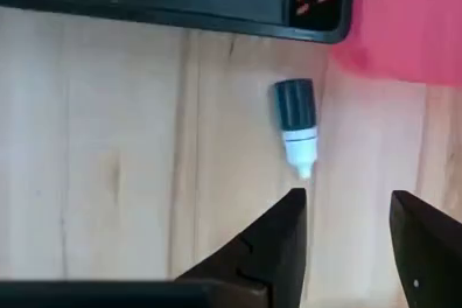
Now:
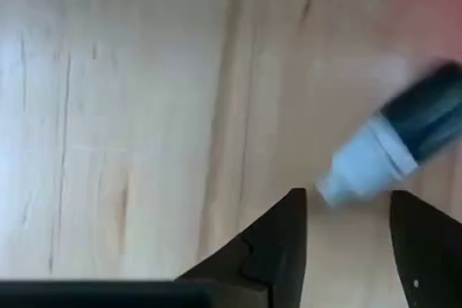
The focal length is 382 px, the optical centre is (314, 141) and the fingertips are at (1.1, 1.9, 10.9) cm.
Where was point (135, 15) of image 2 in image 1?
[114, 55]
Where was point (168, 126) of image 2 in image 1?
[142, 125]
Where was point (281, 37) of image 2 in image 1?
[217, 66]
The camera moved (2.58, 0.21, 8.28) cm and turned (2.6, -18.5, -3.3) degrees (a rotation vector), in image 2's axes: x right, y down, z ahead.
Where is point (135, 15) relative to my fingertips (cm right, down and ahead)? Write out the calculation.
Same point in image 1: (114, 55)
Lens distortion: small
With the camera's turn undone = (114, 55) rotated by (-2.6, 18.5, 3.3) degrees = (258, 74)
Shift in x = 258 - 135 = 123 px
Pixels from centre = 258 - 314 = -56 px
Depth = (focal length * move right - pixels from centre * move ahead) / shift = (382 * 2.58 - (-56) * 8.28) / 123 = (985.56 - (-463.68)) / 123 = 1449.24 / 123 = 11.8 cm
Right of the camera = (x - centre x) * depth / focal length = (135 - 314) * 11.8 / 382 = -5.5 cm
Down from the camera = (y - centre y) * depth / focal length = (15 - 141) * 11.8 / 382 = -3.9 cm
Offset = (right, down, depth) - fingertips = (-5.5, -3.9, 11.8) - (1.1, 1.9, 10.9) = (-6.6, -5.8, 0.9) cm
Between the fingers? no
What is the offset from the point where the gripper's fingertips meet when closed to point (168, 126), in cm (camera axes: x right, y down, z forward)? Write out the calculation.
Same point in image 1: (142, 125)
Lens distortion: small
With the camera's turn undone = (142, 125) rotated by (-2.6, 18.5, 3.3) degrees = (276, 137)
Shift in x = 276 - 168 = 108 px
Pixels from centre = 276 - 314 = -38 px
Depth = (focal length * move right - pixels from centre * move ahead) / shift = (382 * 2.58 - (-38) * 8.28) / 108 = (985.56 - (-314.64)) / 108 = 1300.2 / 108 = 12.0 cm
Right of the camera = (x - centre x) * depth / focal length = (168 - 314) * 12.0 / 382 = -4.6 cm
Down from the camera = (y - centre y) * depth / focal length = (126 - 141) * 12.0 / 382 = -0.5 cm
Offset = (right, down, depth) - fingertips = (-4.6, -0.5, 12.0) - (1.1, 1.9, 10.9) = (-5.7, -2.4, 1.1) cm
Between the fingers? no
